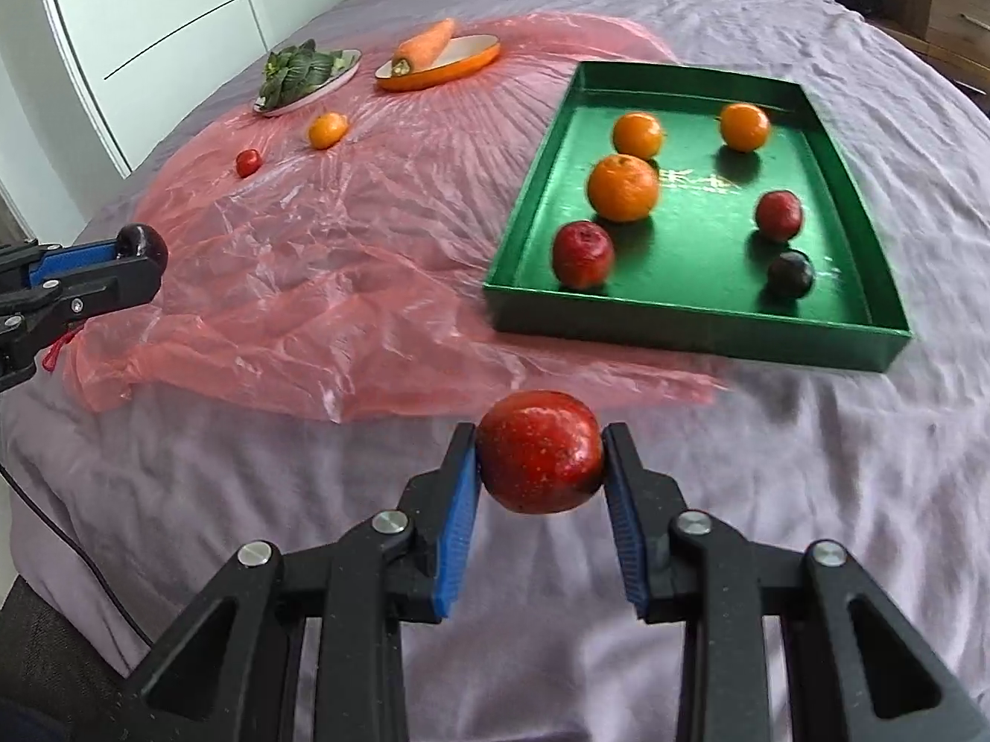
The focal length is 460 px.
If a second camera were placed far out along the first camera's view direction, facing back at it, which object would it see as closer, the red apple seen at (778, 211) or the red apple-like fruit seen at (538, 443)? the red apple
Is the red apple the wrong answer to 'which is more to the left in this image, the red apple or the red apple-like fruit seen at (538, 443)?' yes
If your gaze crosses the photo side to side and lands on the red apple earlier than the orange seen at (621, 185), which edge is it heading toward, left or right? left
